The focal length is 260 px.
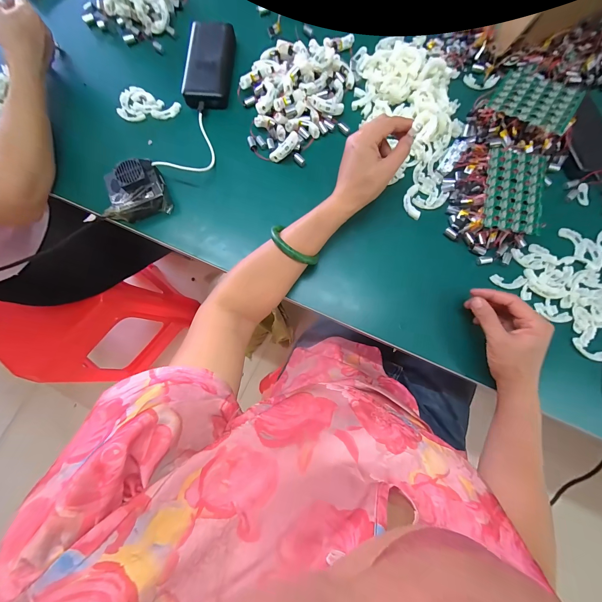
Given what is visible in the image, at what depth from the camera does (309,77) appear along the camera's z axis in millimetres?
437

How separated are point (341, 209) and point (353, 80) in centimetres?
27.9

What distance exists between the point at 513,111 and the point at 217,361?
55.1cm

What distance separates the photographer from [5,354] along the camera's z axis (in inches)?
24.79

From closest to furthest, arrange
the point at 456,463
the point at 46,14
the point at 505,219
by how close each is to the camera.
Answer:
the point at 456,463 < the point at 505,219 < the point at 46,14

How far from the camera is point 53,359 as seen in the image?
2.312 ft

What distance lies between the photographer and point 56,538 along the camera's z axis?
130 millimetres

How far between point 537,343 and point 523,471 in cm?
16.0

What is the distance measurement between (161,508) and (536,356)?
1.342 feet

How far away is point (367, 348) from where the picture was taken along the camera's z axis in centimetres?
50.1

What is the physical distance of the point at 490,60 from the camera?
46.0cm

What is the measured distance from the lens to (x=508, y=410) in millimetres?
345

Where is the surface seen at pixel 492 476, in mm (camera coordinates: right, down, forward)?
(252, 231, 347)

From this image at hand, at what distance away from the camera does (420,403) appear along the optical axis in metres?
0.48

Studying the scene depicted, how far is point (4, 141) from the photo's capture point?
0.37 m

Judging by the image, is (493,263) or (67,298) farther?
(67,298)

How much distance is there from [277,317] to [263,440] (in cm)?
68.0

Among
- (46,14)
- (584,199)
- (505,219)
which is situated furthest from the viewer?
(46,14)

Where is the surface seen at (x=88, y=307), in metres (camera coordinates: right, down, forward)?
(-0.553, 0.017, 0.687)

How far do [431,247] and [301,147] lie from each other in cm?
27.2

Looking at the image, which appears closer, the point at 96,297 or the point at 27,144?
the point at 27,144

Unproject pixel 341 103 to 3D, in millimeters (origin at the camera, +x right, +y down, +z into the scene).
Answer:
(69, -337, 449)
